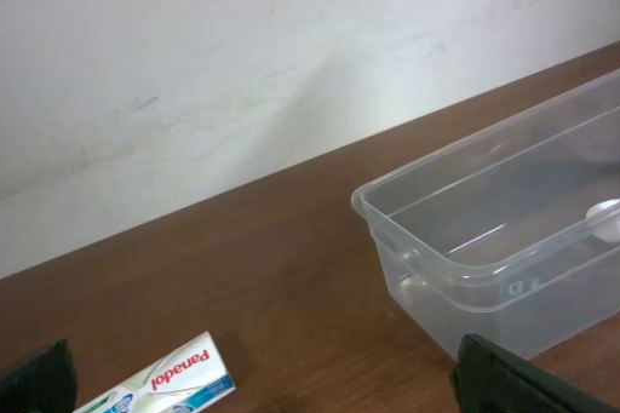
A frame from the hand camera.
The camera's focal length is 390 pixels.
Prompt: Determine if the container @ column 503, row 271 is positioned left of the end effector.
Response: no

